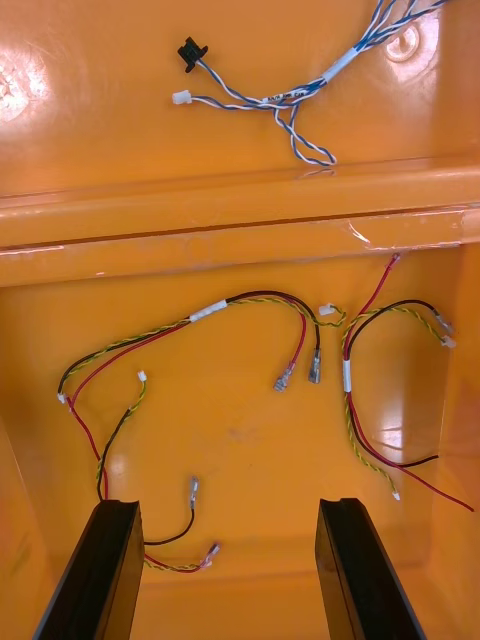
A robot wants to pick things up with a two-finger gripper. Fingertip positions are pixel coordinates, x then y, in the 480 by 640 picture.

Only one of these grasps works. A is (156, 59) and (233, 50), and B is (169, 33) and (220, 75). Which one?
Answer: A

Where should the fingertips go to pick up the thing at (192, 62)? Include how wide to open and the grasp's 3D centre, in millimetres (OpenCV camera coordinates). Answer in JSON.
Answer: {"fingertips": [[160, 64], [230, 46]], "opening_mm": 36, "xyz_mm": [-18, -131, 193]}

